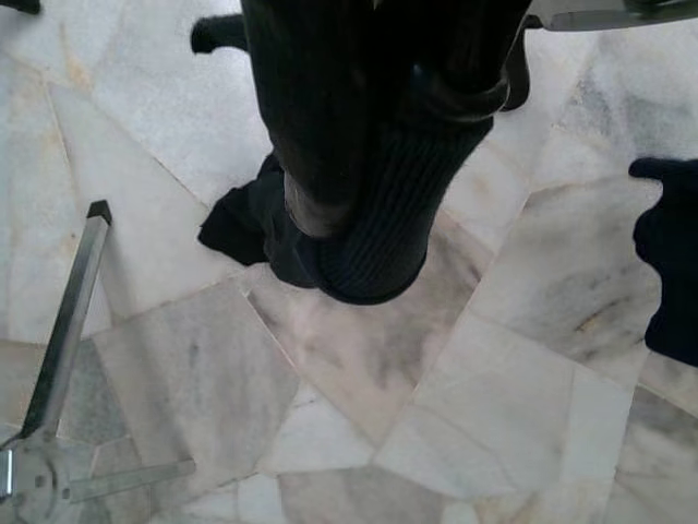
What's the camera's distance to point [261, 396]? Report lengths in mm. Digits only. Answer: 659
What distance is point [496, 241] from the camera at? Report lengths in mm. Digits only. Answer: 646
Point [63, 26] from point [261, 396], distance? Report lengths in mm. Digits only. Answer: 625
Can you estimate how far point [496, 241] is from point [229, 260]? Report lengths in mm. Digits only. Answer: 393
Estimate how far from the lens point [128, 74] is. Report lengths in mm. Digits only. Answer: 640
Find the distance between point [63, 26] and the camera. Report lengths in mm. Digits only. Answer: 651
